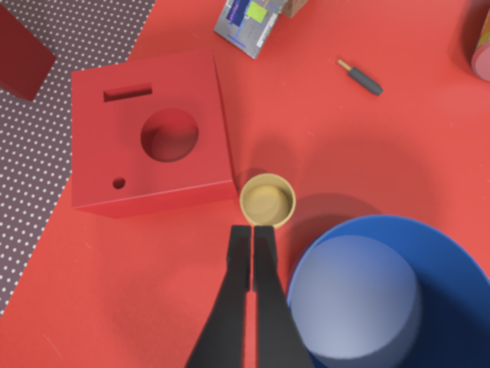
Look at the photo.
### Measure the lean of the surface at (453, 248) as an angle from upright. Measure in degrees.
2°

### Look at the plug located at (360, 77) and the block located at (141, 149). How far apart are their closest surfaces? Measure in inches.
5.0 inches

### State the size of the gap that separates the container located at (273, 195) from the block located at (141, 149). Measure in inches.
0.2 inches

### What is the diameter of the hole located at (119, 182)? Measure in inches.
0.4 inches

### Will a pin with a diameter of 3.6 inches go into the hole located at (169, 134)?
No

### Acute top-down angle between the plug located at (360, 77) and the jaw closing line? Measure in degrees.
44°

